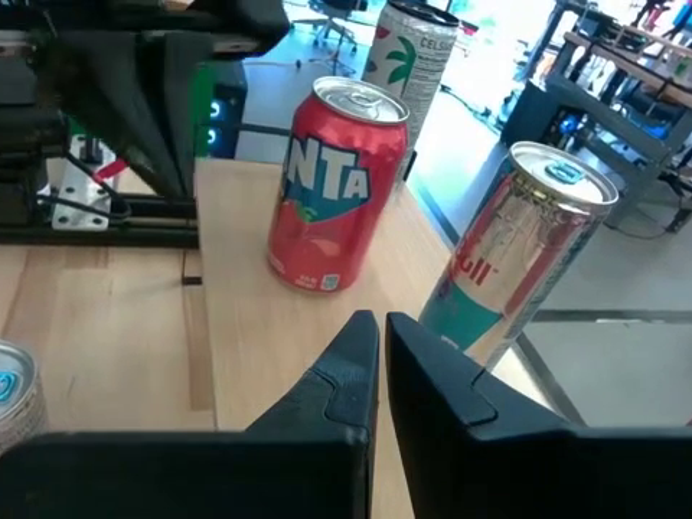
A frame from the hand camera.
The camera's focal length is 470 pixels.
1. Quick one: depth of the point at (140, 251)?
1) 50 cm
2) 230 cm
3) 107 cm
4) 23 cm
1
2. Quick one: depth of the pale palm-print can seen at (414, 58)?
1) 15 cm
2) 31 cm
2
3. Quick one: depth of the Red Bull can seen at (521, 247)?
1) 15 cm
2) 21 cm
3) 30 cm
2
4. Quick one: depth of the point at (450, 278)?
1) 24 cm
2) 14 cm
1
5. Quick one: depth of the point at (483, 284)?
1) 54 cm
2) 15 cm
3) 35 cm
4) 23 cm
4
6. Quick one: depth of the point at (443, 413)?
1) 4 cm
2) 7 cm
2
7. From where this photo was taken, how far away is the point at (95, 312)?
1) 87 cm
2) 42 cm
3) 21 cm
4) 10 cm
2
